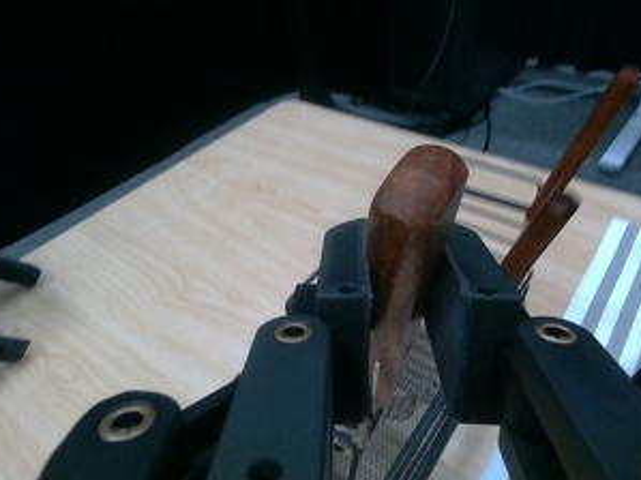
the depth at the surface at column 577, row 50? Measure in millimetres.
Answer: 1960 mm
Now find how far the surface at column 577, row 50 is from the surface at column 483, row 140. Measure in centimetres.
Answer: 75.7 cm
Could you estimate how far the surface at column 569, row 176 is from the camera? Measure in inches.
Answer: 9.9 in
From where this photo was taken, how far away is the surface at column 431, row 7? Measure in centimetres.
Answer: 143.7 cm
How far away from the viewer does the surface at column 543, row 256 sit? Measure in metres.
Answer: 0.427 m
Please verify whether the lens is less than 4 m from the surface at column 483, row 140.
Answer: Yes
